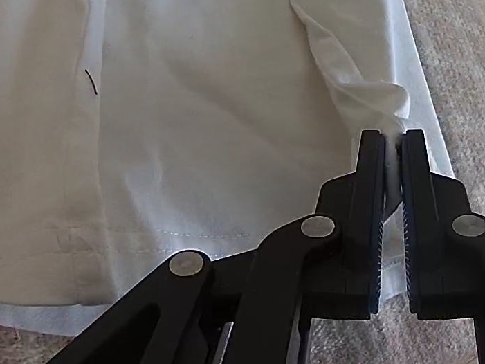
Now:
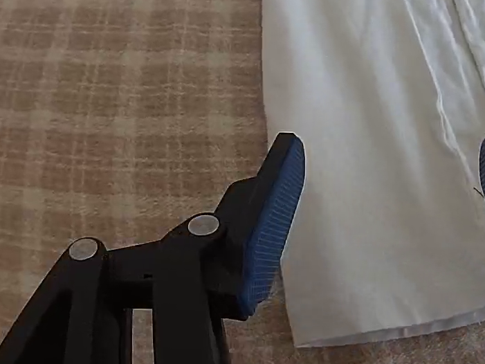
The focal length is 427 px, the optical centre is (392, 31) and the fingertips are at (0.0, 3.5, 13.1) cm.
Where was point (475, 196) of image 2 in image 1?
[81, 87]
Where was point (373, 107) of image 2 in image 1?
out of view
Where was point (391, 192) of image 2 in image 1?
out of view
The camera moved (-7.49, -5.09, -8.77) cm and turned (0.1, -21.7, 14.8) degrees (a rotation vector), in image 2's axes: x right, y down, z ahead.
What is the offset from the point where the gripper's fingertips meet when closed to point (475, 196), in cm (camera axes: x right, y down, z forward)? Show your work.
Same point in image 1: (81, 87)
Lens distortion: too large to triangulate
Depth by eye ≈ 19.9 cm
Right of the camera ≈ 4.1 cm
Down from the camera ≈ 8.2 cm
From the fingertips = (right, down, depth) − fingertips = (4.1, 8.2, 19.9) − (0.0, 3.5, 13.1) = (4.1, 4.7, 6.8) cm
Would closing now pinch that exact spot? no
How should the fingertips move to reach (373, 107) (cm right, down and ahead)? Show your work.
Same point in image 1: out of view, so can't triangulate
Depth by eye ≈ 21.9 cm
Right of the camera = (x − centre x) × depth / focal length = (373 − 392) × 21.9 / 427 = -1.0 cm
Down from the camera = (y − centre y) × depth / focal length = (107 − 31) × 21.9 / 427 = 3.9 cm
From the fingertips = (right, down, depth) − fingertips = (-1.0, 3.9, 21.9) − (0.0, 3.5, 13.1) = (-1.0, 0.4, 8.8) cm
Would closing now pinch that exact spot? no
